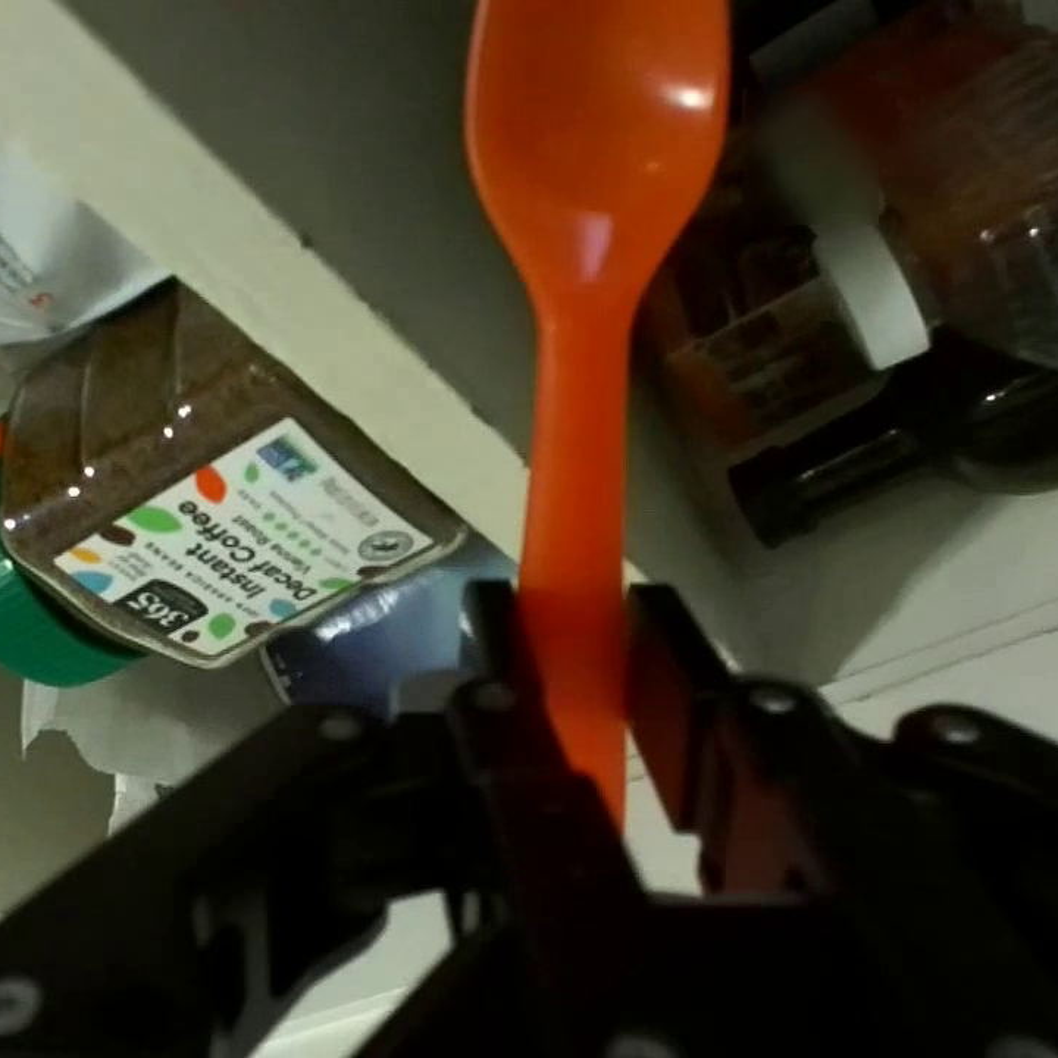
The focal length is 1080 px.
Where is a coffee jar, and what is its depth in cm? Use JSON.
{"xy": [216, 515], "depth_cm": 23.4}
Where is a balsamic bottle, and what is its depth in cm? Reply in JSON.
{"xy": [1007, 419], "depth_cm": 31.3}
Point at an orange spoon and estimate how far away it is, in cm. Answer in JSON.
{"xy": [597, 131], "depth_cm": 16.3}
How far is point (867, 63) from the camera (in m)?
0.368
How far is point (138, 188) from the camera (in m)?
0.162
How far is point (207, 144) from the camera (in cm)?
15.9
